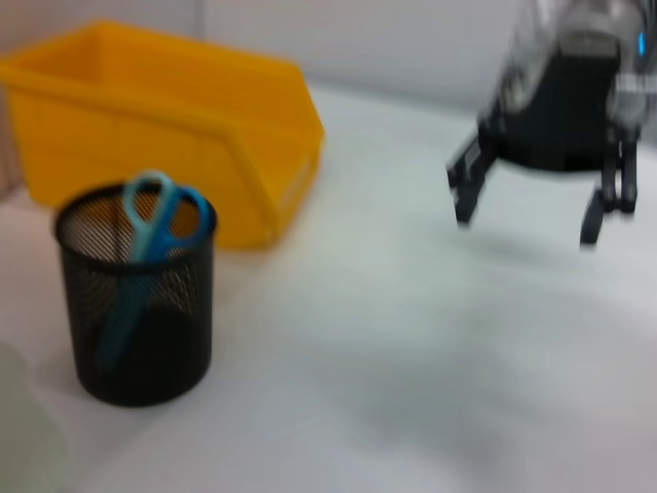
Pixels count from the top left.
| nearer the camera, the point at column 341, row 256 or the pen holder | The pen holder. |
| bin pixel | column 155, row 122 |
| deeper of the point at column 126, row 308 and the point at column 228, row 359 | The point at column 228, row 359. |
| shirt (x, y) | Shirt not visible. |
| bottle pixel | Not in frame. |
